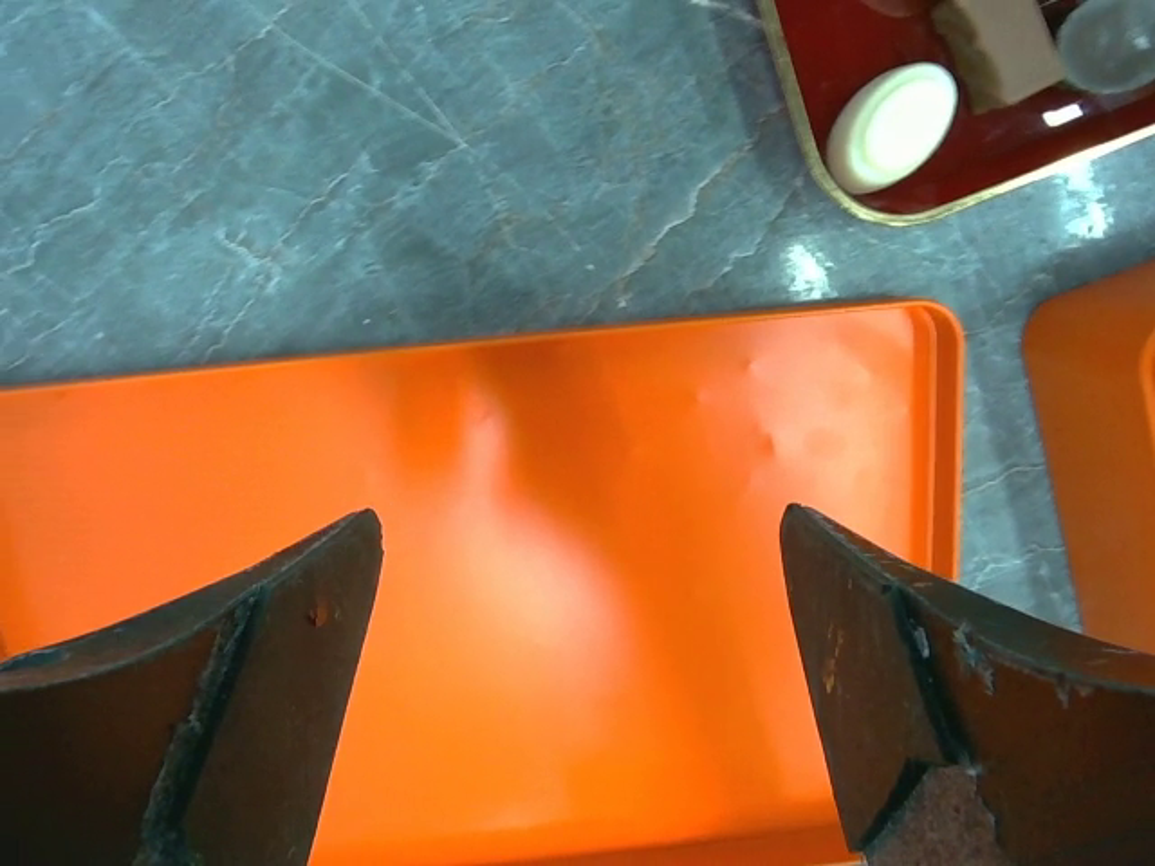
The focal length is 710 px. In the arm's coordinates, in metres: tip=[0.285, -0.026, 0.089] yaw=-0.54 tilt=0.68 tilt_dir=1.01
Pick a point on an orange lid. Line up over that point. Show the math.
Orange lid: pixel (542, 451)
Where the gripper would land: (580, 443)
Error right in the picture ≈ -0.012 m
Error up in the picture ≈ -0.003 m
Picture right, in the arm's axes = (cos(yaw), sin(yaw)) = (cos(-0.54), sin(-0.54)) = (0.858, -0.514)
Picture up, in the arm's axes = (-sin(yaw), cos(yaw)) = (0.514, 0.858)
Move = error right · picture right + error up · picture up = -0.012 · (0.858, -0.514) + (-0.003) · (0.514, 0.858) = (-0.012, 0.004) m
New position = tip + move = (0.285, -0.026) + (-0.012, 0.004) = (0.273, -0.022) m
Distance to move = √((-0.012)² + 0.004²) = 0.013 m
Lined up before moving (within 0.02 m)? 0.013 < 0.02, so yes
